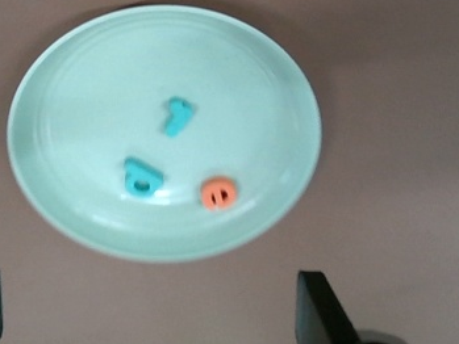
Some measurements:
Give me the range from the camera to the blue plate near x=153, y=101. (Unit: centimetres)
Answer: Estimated at 33.4cm.
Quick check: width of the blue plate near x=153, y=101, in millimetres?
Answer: About 196mm.
